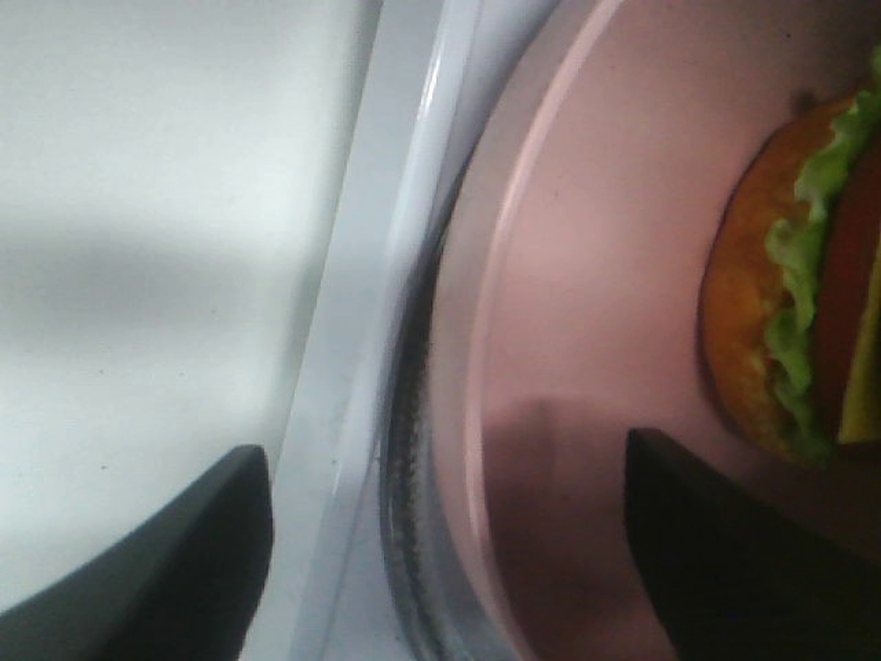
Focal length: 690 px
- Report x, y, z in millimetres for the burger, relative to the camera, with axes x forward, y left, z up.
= 155, -78, 3
